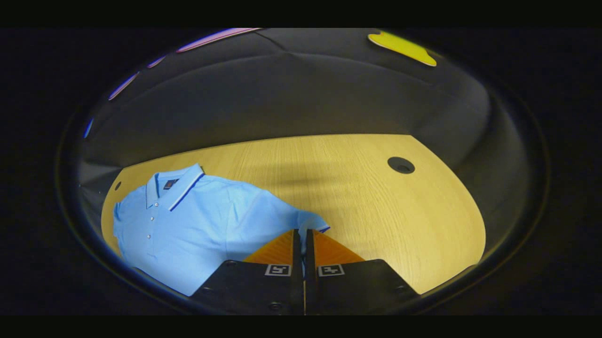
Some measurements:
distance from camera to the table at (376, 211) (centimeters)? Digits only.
18.3

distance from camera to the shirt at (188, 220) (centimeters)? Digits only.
16.8

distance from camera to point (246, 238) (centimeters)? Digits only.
15.3

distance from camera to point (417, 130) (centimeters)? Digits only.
33.1

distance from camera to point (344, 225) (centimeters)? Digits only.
17.2

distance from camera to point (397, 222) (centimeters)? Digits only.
16.5

